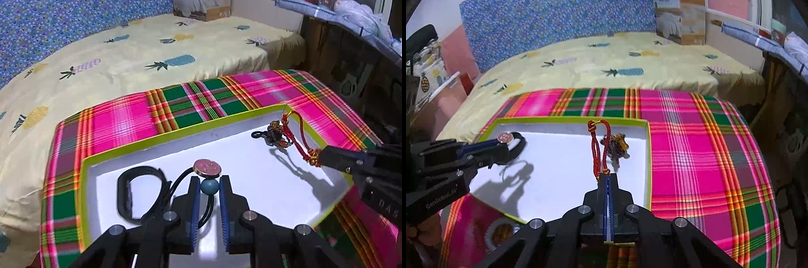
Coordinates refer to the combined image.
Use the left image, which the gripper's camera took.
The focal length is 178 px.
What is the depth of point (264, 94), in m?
0.308
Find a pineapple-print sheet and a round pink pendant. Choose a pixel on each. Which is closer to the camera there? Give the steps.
Pineapple-print sheet: pixel (124, 67), depth ≈ 54.6 cm
Round pink pendant: pixel (207, 167), depth ≈ 12.5 cm
Comparison: 12.5 < 54.6
Closer to the camera: round pink pendant
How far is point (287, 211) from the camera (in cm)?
16.2
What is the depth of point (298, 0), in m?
0.399
